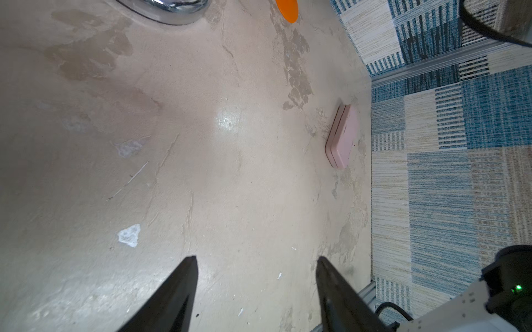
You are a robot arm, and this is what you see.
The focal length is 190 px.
In this picture, the flat pink case located at (342,134) is left of the gripper or right?
a: right
b: left
=> a
How much farther forward along the gripper's pointing direction is the flat pink case located at (342,134) than the fingertips?
a: 56.9 cm
b: 34.5 cm
c: 94.0 cm
=> b
